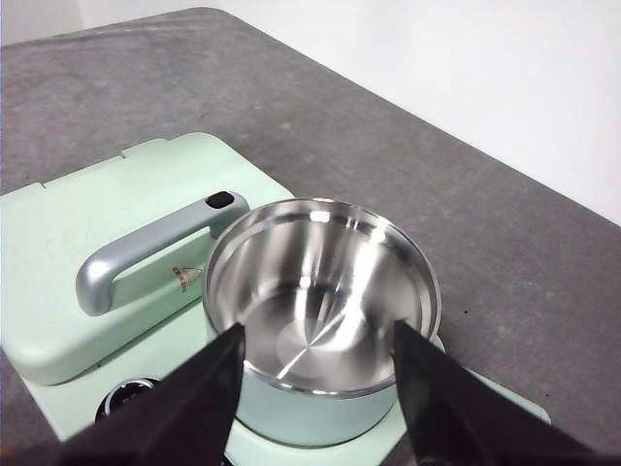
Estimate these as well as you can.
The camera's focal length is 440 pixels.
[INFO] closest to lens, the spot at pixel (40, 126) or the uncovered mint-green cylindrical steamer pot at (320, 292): The uncovered mint-green cylindrical steamer pot at (320, 292).
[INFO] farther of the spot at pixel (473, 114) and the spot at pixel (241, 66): The spot at pixel (241, 66).
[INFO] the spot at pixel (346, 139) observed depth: 0.659 metres.
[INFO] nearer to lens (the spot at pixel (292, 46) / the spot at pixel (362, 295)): The spot at pixel (362, 295).
